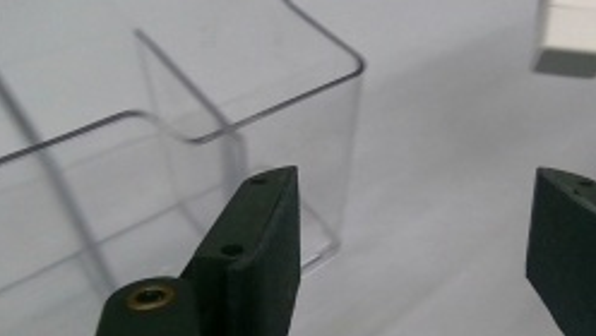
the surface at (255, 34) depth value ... 189 millimeters
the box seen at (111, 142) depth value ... 113 millimeters
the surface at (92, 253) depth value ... 128 millimeters
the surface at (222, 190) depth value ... 143 millimeters
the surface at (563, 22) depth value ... 132 millimeters
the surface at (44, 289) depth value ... 127 millimeters
